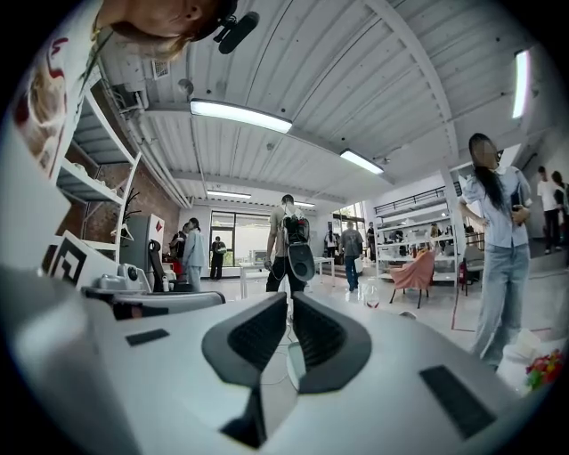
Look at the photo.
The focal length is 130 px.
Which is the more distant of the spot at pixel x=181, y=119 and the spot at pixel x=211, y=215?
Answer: spot at pixel x=211, y=215
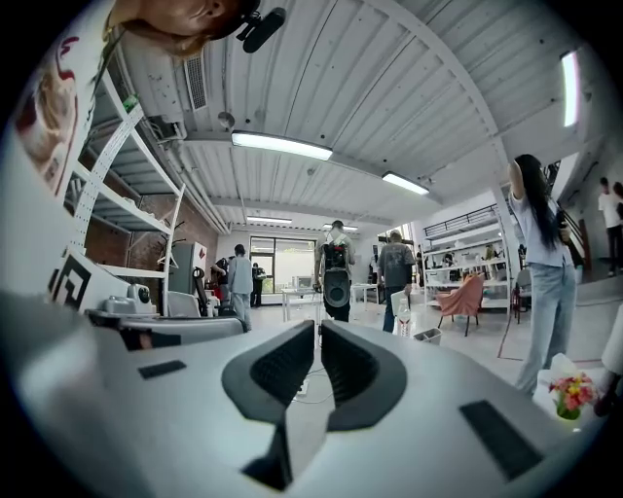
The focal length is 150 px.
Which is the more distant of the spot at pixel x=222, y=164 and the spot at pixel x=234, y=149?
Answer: spot at pixel x=222, y=164
